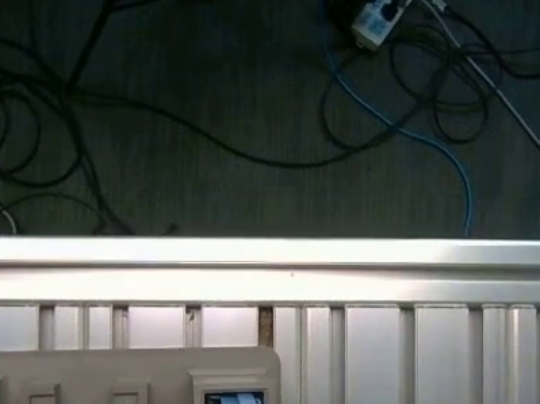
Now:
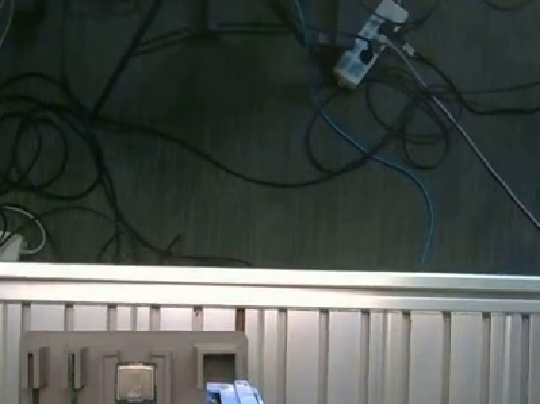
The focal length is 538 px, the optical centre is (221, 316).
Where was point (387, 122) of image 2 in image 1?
[415, 89]
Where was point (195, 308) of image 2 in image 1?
[189, 308]
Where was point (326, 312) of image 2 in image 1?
[409, 312]
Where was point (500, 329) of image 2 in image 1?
out of view
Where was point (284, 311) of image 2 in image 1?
[339, 311]
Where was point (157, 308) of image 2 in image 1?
[124, 309]
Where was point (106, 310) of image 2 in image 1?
[36, 313]
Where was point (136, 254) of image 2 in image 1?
hidden
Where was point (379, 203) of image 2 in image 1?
[408, 184]
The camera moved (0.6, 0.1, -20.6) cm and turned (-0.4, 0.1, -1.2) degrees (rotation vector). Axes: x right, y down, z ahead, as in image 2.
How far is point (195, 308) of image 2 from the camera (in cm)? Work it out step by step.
Match in image 1: (189, 308)
Lens distortion: small
Without the rotation = (189, 308) rotated by (0.4, -0.1, 1.2) degrees = (188, 304)
Parallax in x = 188 − 195 = -7 px, too small to triangulate
Depth by eye ≈ 50.2 cm
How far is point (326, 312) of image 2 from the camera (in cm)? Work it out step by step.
Match in image 1: (409, 312)
Lens distortion: small
Without the rotation = (409, 312) rotated by (0.4, -0.1, 1.2) degrees = (408, 312)
Parallax in x = 408 − 326 = 82 px
Pixels from centre = 408 − 221 = 187 px
Depth = (focal length × move right − pixels from centre × move ahead) ÷ parallax = (538 × 0.6 − 187 × (-20.6)) ÷ 82 = (322.8 − (-3852.2)) ÷ 82 = 4175 ÷ 82 = 50.9 cm
